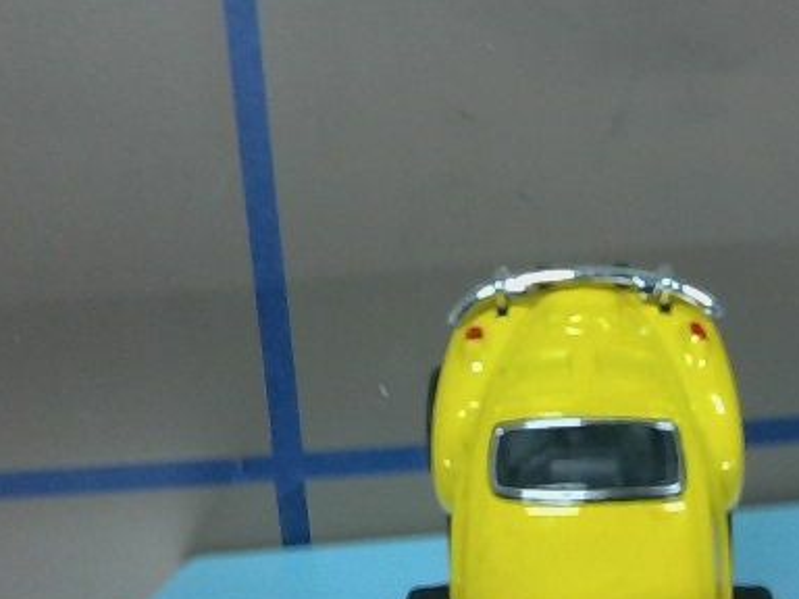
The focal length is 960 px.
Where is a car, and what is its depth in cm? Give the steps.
Location: (583, 412)
Edges: (450, 528), (729, 528)
Size in the image = 729 - 450 = 279 px
Actual size ≈ 4.1 cm
Distance from the camera = focal length × actual size / size in the image = 960 × 4.1 / 279 = 14.1 cm
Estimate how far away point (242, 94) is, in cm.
30.3
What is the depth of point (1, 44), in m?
0.298
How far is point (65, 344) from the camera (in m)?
0.318
